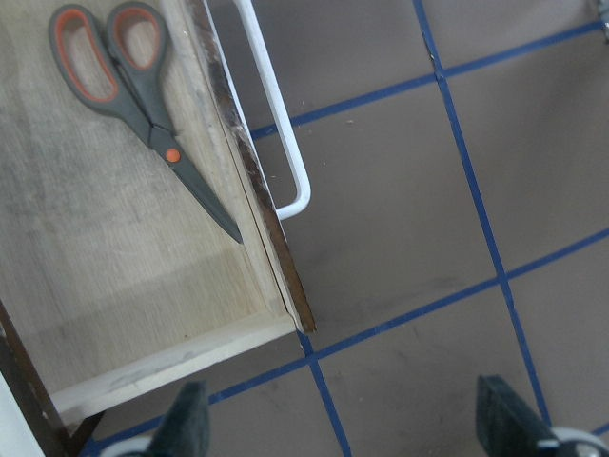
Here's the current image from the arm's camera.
Question: Which way, and how far, should the hand shift sideways to be centered on the scissors at (134,100)? Measure in cm. Round it. Use a full sentence.
Answer: Lining my fingers up with the scissors at (134,100) takes a sideways move of 13 centimetres left.

Question: In the wrist camera, up or down from the end effector centerline, how far is the scissors at (134,100)? Measure in cm. Round it. Use a full sentence.
Answer: The up/down offset of the scissors at (134,100) from the tool axis, in the tool frame, is 13 centimetres up.

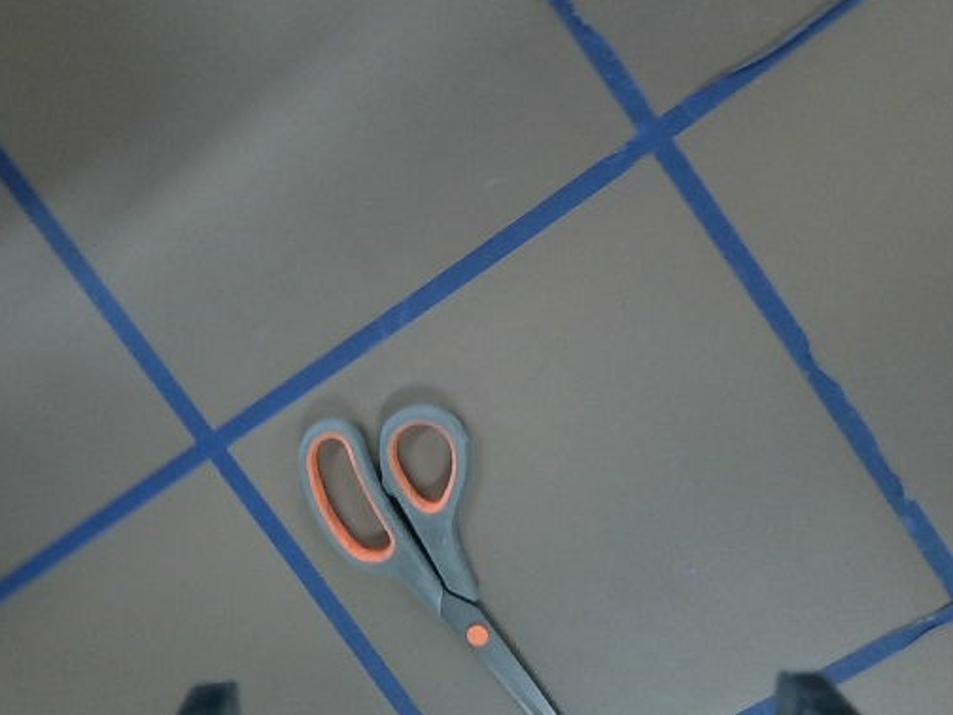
Question: Which way, and how far, should the hand shift sideways to be centered on the scissors at (422,555)? Measure in cm. Round it. Use a full sentence.
Answer: Lining my fingers up with the scissors at (422,555) takes a sideways move of 2 centimetres left.

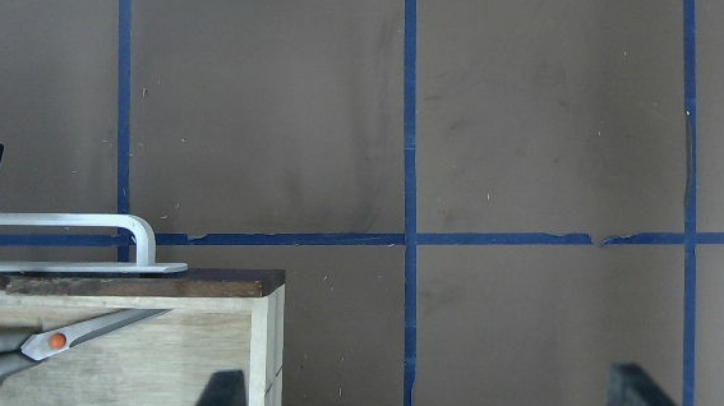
Question: Which way, and how far, should the hand shift sideways to be centered on the scissors at (8,351)? Measure in cm. Round it. Use a full sentence.
Answer: Lining my fingers up with the scissors at (8,351) takes a sideways move of 25 centimetres left.

